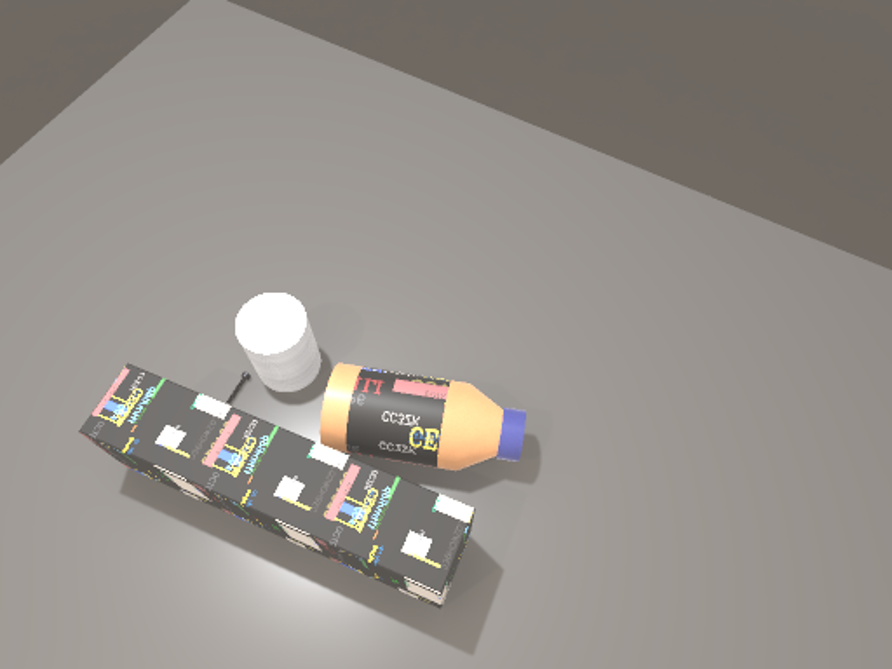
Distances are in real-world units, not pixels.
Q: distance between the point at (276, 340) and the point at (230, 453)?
7.2 cm
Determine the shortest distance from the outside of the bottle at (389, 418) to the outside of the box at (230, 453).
0.8 cm
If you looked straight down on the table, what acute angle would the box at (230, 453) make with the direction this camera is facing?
68 deg
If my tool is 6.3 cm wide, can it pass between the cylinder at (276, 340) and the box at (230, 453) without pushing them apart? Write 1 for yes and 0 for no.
0
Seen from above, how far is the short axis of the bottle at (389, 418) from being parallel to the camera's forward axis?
9 deg
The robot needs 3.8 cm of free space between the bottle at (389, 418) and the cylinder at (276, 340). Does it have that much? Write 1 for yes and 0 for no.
0
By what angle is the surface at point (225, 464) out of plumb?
90 deg
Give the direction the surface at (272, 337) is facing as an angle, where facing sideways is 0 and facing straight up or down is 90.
90 deg
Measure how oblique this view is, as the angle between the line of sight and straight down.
28 deg
